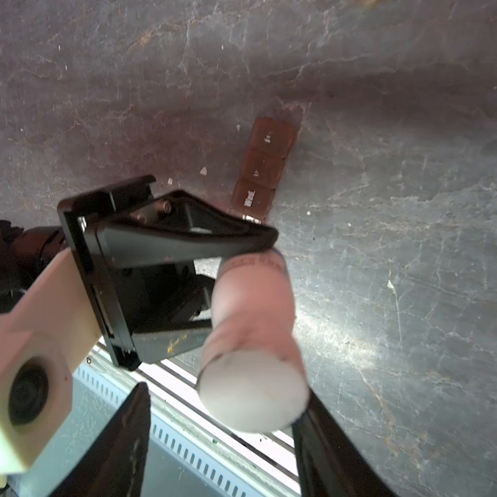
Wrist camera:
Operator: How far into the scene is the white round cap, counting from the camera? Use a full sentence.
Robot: In camera coordinates, the white round cap has a depth of 3.0 inches.
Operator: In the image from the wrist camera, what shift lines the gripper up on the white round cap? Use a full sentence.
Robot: Lining up the fingers on the white round cap means moving them 0.4 inches right and 0.8 inches up.
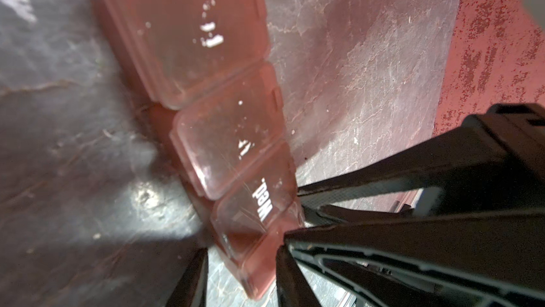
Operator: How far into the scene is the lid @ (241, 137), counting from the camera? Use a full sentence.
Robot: In camera coordinates, the lid @ (241, 137) has a depth of 2.7 inches.
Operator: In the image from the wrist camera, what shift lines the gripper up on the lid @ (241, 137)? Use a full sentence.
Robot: Lining up the fingers on the lid @ (241, 137) means moving them 0.0 inches right and 2.2 inches up.
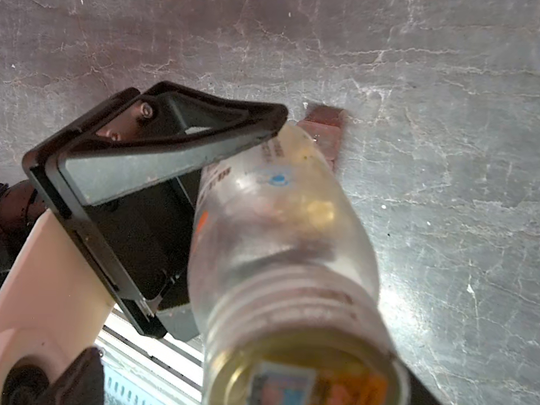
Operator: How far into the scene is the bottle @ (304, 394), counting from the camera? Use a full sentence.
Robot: In camera coordinates, the bottle @ (304, 394) has a depth of 2.6 inches.
